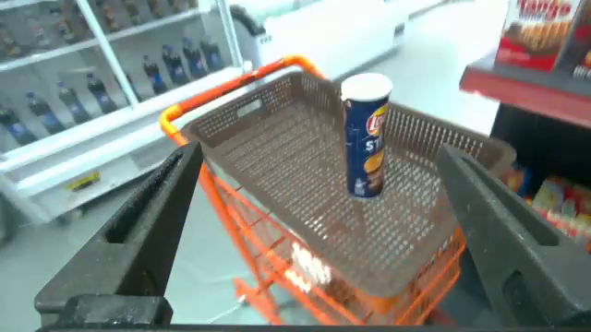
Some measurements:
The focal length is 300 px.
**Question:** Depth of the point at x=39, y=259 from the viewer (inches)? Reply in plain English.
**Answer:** The estimated depth of the point at x=39, y=259 from the camera is 59.4 inches.

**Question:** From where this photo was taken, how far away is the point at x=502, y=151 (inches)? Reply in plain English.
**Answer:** The point at x=502, y=151 appears at a camera distance of 19.3 inches.

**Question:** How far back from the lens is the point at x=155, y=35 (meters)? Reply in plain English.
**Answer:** The z-distance from the camera to the point at x=155, y=35 is 1.576 meters.

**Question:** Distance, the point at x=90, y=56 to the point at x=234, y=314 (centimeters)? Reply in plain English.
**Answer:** Between the point at x=90, y=56 and the point at x=234, y=314, the distance is 136.4 centimeters.

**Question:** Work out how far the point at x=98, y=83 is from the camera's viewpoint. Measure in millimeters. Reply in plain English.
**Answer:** The point at x=98, y=83 is at a depth of 1516 millimeters.

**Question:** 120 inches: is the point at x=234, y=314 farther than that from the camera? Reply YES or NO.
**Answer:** NO

